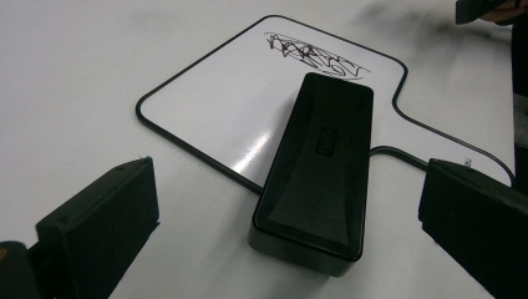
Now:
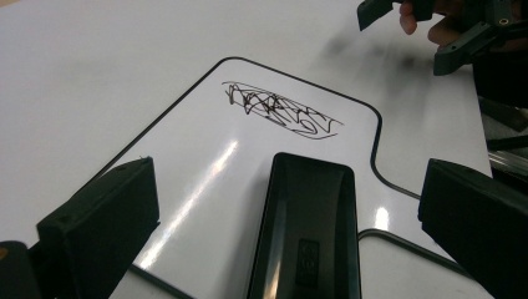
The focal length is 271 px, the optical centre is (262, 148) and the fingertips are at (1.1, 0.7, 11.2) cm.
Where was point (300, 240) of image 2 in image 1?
[321, 127]
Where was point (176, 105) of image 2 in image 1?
[222, 47]
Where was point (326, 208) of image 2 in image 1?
[346, 112]
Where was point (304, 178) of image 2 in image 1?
[329, 91]
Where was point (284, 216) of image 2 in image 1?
[309, 112]
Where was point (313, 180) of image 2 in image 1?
[336, 93]
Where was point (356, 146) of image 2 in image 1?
[380, 88]
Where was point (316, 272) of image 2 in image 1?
[333, 148]
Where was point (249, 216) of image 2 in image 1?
[279, 127]
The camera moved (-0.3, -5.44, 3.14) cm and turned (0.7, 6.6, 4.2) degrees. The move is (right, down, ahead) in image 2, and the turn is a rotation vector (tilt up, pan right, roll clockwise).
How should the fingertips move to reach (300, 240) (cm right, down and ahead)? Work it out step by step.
In image 1: (321, 127)
Lens distortion: small
With the camera's turn undone = (321, 127) rotated by (-0.7, -6.6, -4.2) degrees = (287, 128)
Shift in y = 128 - 240 = -112 px
Pixels from centre = 128 - 148 = -20 px
Depth = (focal length × move down - pixels from centre × move ahead) / shift = (271 × (-5.44) - (-20) × 3.14) / (-112) = (-1474.24 - (-62.8)) / (-112) = -1411.44 / (-112) = 12.6 cm
Right of the camera = (x - centre x) × depth / focal length = (300 - 262) × 12.6 / 271 = 1.8 cm
Down from the camera = (y - centre y) × depth / focal length = (240 - 148) × 12.6 / 271 = 4.3 cm
Offset = (right, down, depth) - fingertips = (1.8, 4.3, 12.6) - (1.1, 0.7, 11.2) = (0.7, 3.6, 1.4) cm
Between the fingers? no
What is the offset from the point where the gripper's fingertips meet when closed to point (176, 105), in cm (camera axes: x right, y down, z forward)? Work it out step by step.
In image 1: (222, 47)
Lens distortion: small
With the camera's turn undone = (222, 47) rotated by (-0.7, -6.6, -4.2) degrees = (182, 53)
Shift in y = 53 - 105 = -52 px
Pixels from centre = 53 - 148 = -95 px
Depth = (focal length × move down - pixels from centre × move ahead) / shift = (271 × (-5.44) - (-95) × 3.14) / (-52) = (-1474.24 - (-298.3)) / (-52) = -1175.94 / (-52) = 22.6 cm
Right of the camera = (x - centre x) × depth / focal length = (176 - 262) × 22.6 / 271 = -7.2 cm
Down from the camera = (y - centre y) × depth / focal length = (105 - 148) × 22.6 / 271 = -3.6 cm
Offset = (right, down, depth) - fingertips = (-7.2, -3.6, 22.6) - (1.1, 0.7, 11.2) = (-8.3, -4.3, 11.4) cm
Between the fingers? no
